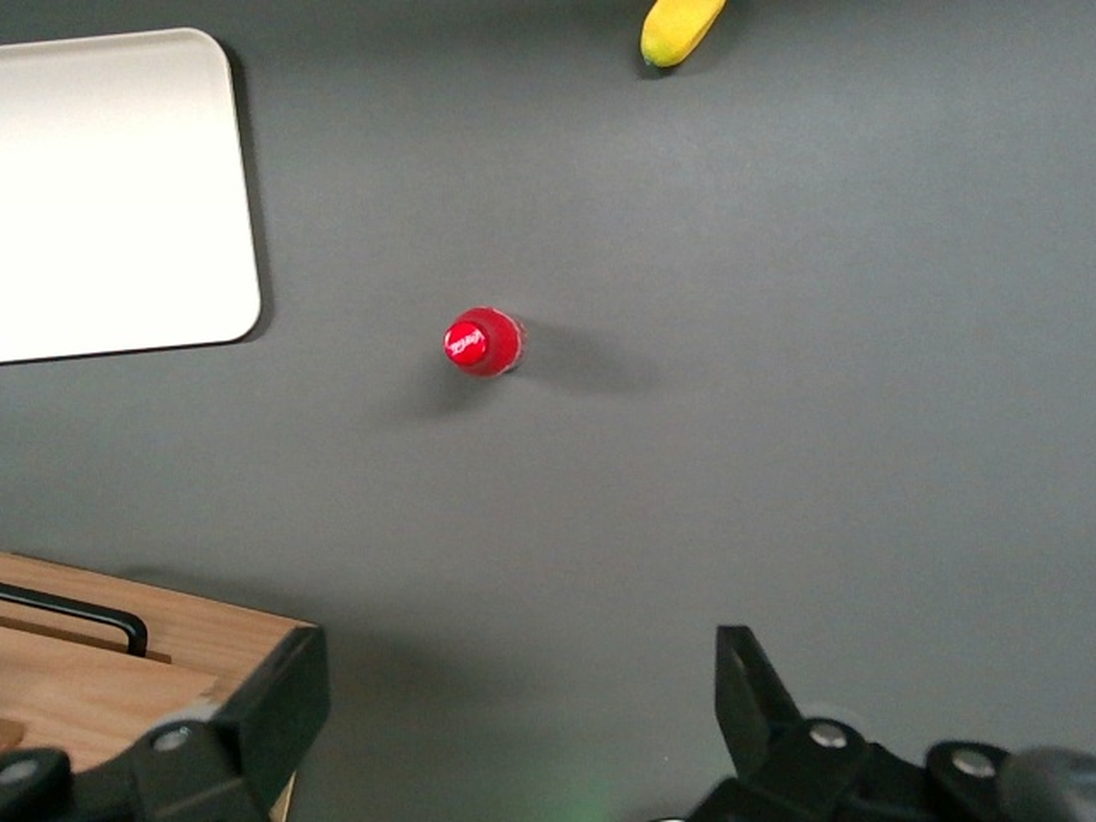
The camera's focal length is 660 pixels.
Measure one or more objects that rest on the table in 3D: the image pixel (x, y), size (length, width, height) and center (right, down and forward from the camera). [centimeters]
1. red bottle: [485, 341]; [4.7, 4.6, 16.8]; [-4.3, -5.4, 51.3] cm

